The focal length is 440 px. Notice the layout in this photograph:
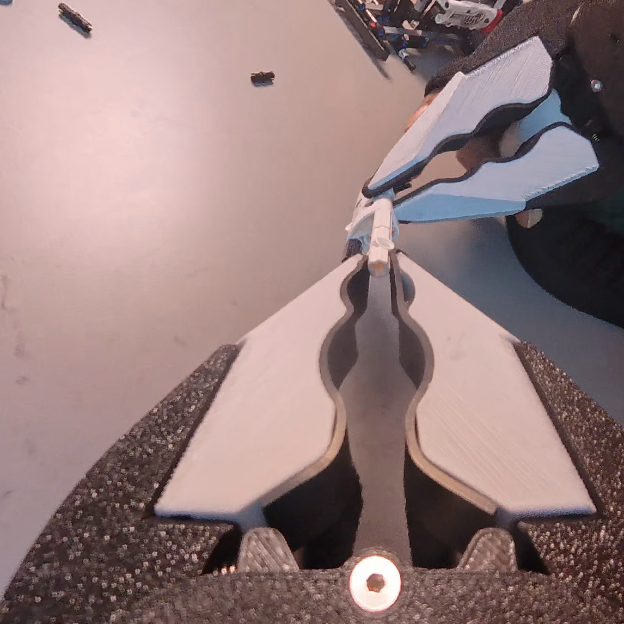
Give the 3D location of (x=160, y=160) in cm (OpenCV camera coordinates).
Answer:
(-6.7, -7.2, 22.2)

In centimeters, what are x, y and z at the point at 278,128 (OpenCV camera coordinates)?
(-1.6, -11.0, 26.7)

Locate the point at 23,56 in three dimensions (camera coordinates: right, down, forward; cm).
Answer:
(-12.6, -11.7, 22.5)

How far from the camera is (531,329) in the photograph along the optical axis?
0.260m

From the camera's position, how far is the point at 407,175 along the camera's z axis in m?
0.175

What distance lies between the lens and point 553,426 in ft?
0.234

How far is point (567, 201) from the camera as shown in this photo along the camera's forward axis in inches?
6.92

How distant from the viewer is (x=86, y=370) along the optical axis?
163mm

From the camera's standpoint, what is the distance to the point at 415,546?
167mm

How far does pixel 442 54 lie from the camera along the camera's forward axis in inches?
16.75

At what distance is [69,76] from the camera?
0.228 metres

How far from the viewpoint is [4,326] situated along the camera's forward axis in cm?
16.2
